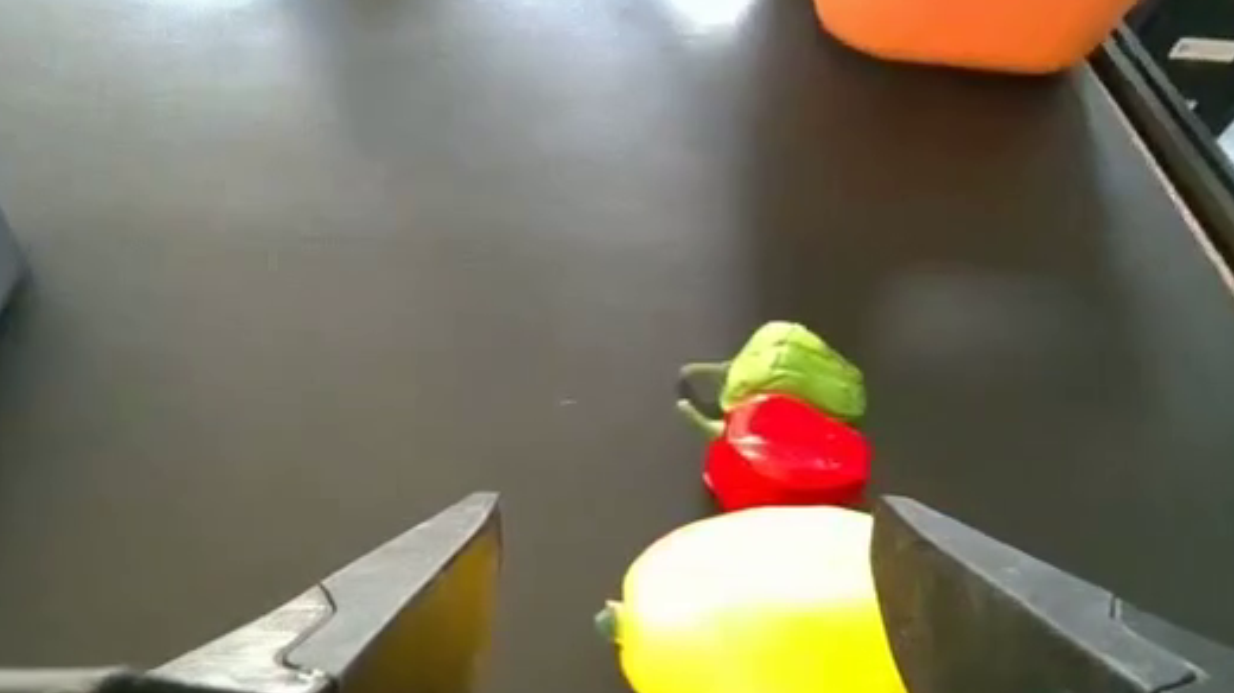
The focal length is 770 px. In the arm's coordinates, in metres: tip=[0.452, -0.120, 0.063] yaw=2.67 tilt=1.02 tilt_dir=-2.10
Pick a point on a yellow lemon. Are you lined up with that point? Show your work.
Yellow lemon: at (743, 622)
Spot straight below the gripper: (645, 640)
Gap right in the image ~ 0.016 m
Gap up in the image ~ 0.000 m
Image right, in the arm's axes = (cos(yaw), sin(yaw)) = (cos(2.67), sin(2.67)) = (-0.891, 0.454)
Image up, in the arm's axes = (-sin(yaw), cos(yaw)) = (-0.454, -0.891)
Move = gap right * image right + gap up * image up = 0.016 * (-0.891, 0.454) + 0.000 * (-0.454, -0.891) = (-0.014, 0.007) m
New position = tip + move = (0.452, -0.120) + (-0.014, 0.007) = (0.438, -0.113) m
Length of the move = sqrt((-0.014)**2 + 0.007**2) = 0.016 m
Lined up (within 0.02 m)? 0.016 < 0.02, so yes
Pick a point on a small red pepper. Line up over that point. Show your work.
Small red pepper: at (786, 456)
Spot straight below the gripper: (645, 640)
Gap right in the image ~ 0.035 m
Gap up in the image ~ 0.048 m
Image right, in the arm's axes = (cos(yaw), sin(yaw)) = (cos(2.67), sin(2.67)) = (-0.891, 0.454)
Image up, in the arm's axes = (-sin(yaw), cos(yaw)) = (-0.454, -0.891)
Move = gap right * image right + gap up * image up = 0.035 * (-0.891, 0.454) + 0.048 * (-0.454, -0.891) = (-0.053, -0.027) m
New position = tip + move = (0.452, -0.120) + (-0.053, -0.027) = (0.399, -0.147) m
Length of the move = sqrt((-0.053)**2 + (-0.027)**2) = 0.059 m
Lined up before the move (within 0.02 m)? 0.059 >= 0.02, so no
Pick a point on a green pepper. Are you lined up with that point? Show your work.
Green pepper: at (786, 361)
Spot straight below the gripper: (645, 640)
Gap right in the image ~ 0.039 m
Gap up in the image ~ 0.077 m
Image right, in the arm's axes = (cos(yaw), sin(yaw)) = (cos(2.67), sin(2.67)) = (-0.891, 0.454)
Image up, in the arm's axes = (-sin(yaw), cos(yaw)) = (-0.454, -0.891)
Move = gap right * image right + gap up * image up = 0.039 * (-0.891, 0.454) + 0.077 * (-0.454, -0.891) = (-0.070, -0.051) m
New position = tip + move = (0.452, -0.120) + (-0.070, -0.051) = (0.382, -0.171) m
Length of the move = sqrt((-0.070)**2 + (-0.051)**2) = 0.087 m
Lined up (within 0.02 m)? 0.087 >= 0.02, so no
